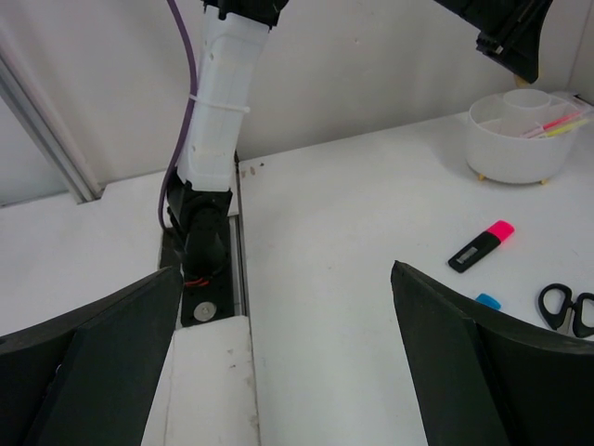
- If a perception system reported the scissors's side relative to the gripper in the camera view with left and right swapped by a bug, which side would it report, left or right? Format: JSON
- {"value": "left"}
- To push the scissors off the farther of the photo's left and right edges, which side of it do I poke, left or right? Format: JSON
- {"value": "right"}
